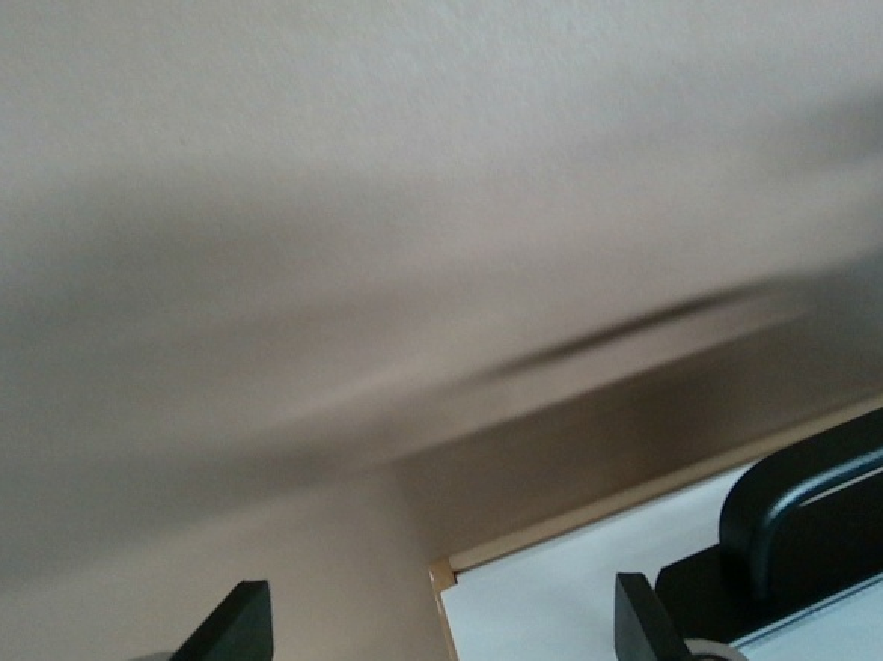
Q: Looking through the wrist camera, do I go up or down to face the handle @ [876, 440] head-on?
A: Up.
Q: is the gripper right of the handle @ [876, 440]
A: Nope.
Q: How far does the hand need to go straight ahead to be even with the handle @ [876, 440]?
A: Around 3.1 cm.
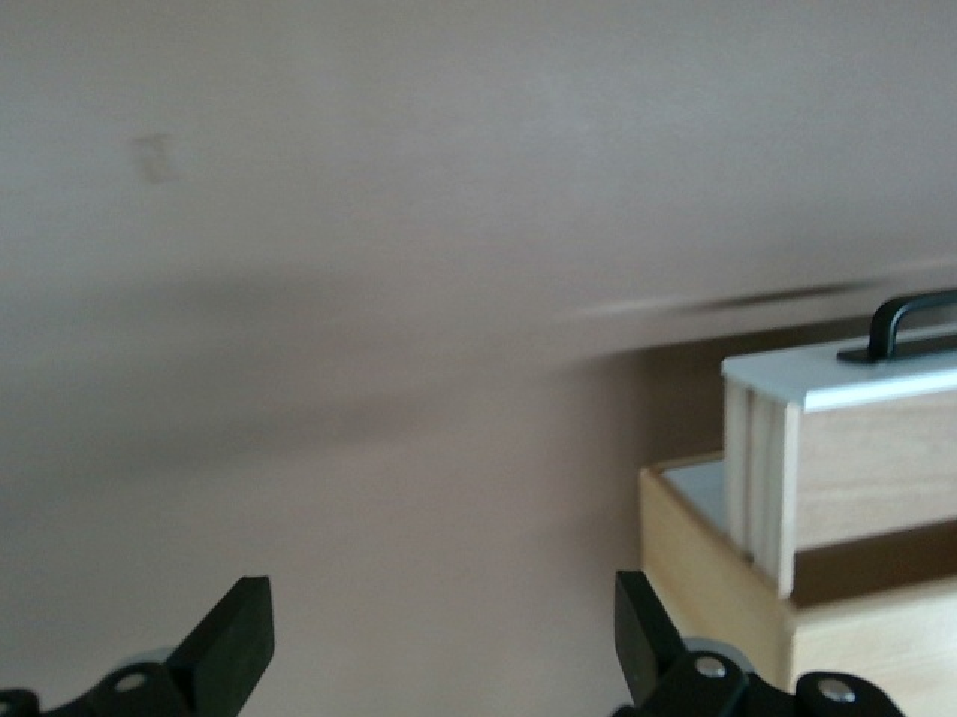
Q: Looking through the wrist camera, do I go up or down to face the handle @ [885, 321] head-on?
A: Up.
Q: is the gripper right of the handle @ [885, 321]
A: Nope.
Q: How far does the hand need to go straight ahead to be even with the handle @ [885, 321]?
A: Around 17.4 cm.
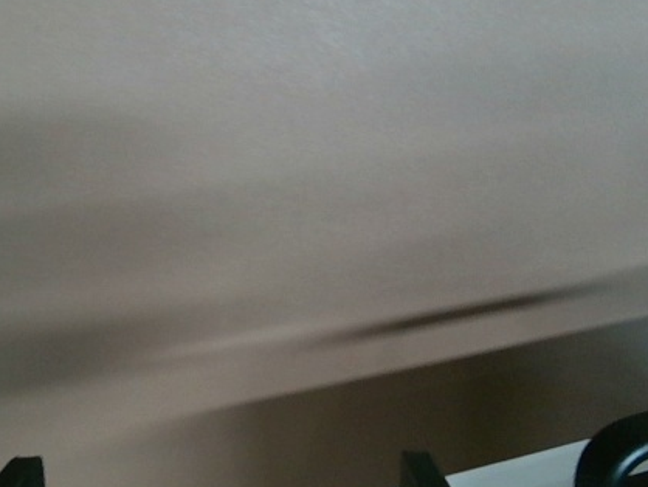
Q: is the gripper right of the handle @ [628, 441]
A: Nope.
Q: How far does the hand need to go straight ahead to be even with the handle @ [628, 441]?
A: Around 3.1 cm.
